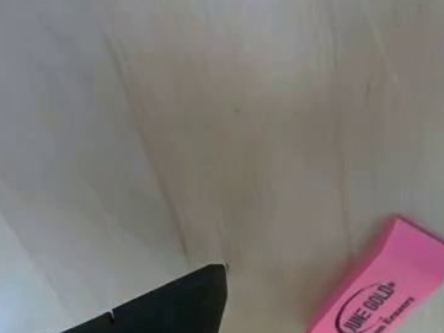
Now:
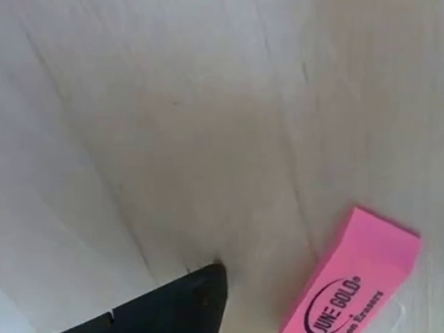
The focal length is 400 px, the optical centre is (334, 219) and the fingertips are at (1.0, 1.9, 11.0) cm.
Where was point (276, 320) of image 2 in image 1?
[307, 318]
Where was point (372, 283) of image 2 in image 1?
[405, 289]
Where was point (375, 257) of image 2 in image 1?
[411, 265]
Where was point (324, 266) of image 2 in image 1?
[362, 270]
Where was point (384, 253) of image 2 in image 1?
[420, 263]
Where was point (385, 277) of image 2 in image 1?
[418, 284]
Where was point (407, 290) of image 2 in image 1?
[435, 296]
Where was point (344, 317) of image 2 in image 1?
[375, 319]
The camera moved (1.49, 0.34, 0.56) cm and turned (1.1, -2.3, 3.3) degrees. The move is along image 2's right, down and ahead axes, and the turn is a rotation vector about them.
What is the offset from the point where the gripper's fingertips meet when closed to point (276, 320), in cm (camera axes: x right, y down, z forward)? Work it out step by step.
In image 1: (307, 318)
Lens distortion: small
Without the rotation = (307, 318) rotated by (-1.1, 2.3, -3.3) degrees = (329, 327)
Disparity in x = 329 - 276 = 53 px
Pixels from centre = 329 - 334 = -5 px
Depth = (focal length * move right - pixels from centre * move ahead) / disparity = (400 * 1.49 - (-5) * 0.56) / 53 = (596 - (-2.8)) / 53 = 598.8 / 53 = 11.3 cm
Right of the camera = (x - centre x) * depth / focal length = (276 - 334) * 11.3 / 400 = -1.6 cm
Down from the camera = (y - centre y) * depth / focal length = (320 - 219) * 11.3 / 400 = 2.9 cm
Offset = (right, down, depth) - fingertips = (-1.6, 2.9, 11.3) - (1.0, 1.9, 11.0) = (-2.6, 1.0, 0.3) cm
Between the fingers? maybe
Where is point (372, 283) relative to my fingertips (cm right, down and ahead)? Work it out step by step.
In image 1: (405, 289)
Lens distortion: small
Without the rotation = (405, 289) rotated by (-1.1, 2.3, -3.3) degrees = (426, 293)
Disparity in x = 426 - 372 = 54 px
Pixels from centre = 426 - 334 = 92 px
Depth = (focal length * move right - pixels from centre * move ahead) / disparity = (400 * 1.49 - 92 * 0.56) / 54 = (596 - 51.52) / 54 = 544.48 / 54 = 10.1 cm
Right of the camera = (x - centre x) * depth / focal length = (372 - 334) * 10.1 / 400 = 1.0 cm
Down from the camera = (y - centre y) * depth / focal length = (283 - 219) * 10.1 / 400 = 1.6 cm
Offset = (right, down, depth) - fingertips = (1.0, 1.6, 10.1) - (1.0, 1.9, 11.0) = (0.0, -0.3, -0.9) cm
Between the fingers? yes
